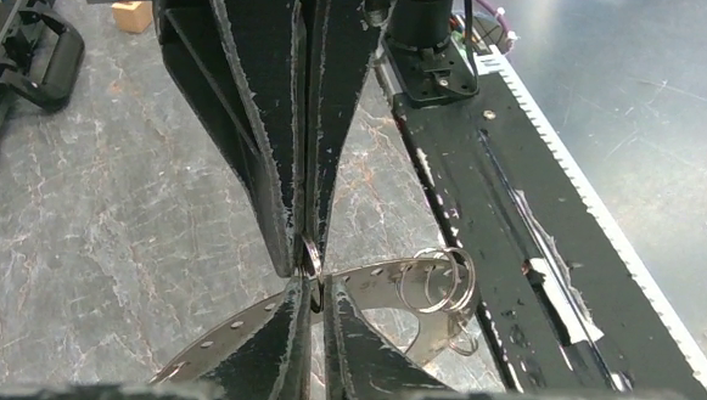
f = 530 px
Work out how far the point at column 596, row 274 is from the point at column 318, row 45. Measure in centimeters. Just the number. 34.4
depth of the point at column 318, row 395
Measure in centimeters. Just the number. 10.7
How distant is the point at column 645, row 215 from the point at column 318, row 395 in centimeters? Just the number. 39.8
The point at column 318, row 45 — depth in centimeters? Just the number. 11.3
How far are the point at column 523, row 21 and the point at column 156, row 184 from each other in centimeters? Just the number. 43.6
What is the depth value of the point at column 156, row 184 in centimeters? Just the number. 44.7
